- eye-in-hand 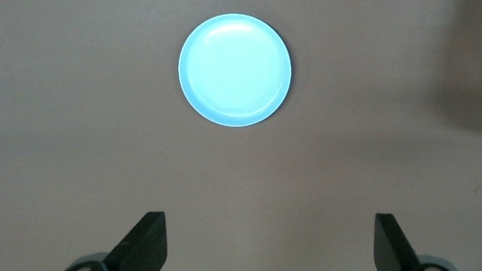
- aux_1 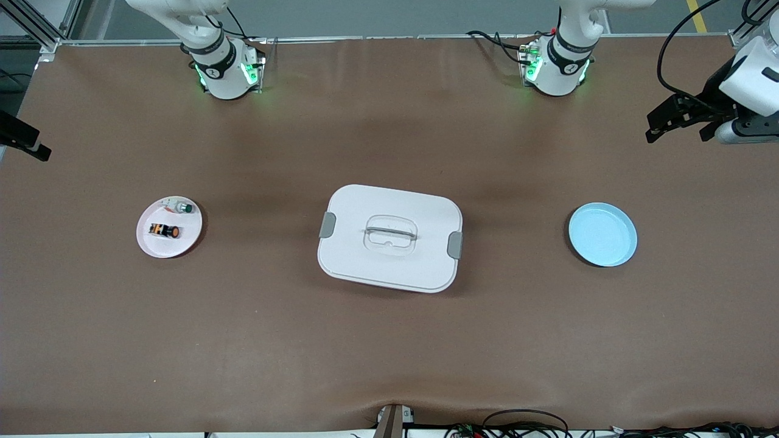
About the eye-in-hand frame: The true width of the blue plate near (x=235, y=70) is 18.8 cm.
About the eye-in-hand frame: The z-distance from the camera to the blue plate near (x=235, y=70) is 59.4 cm.
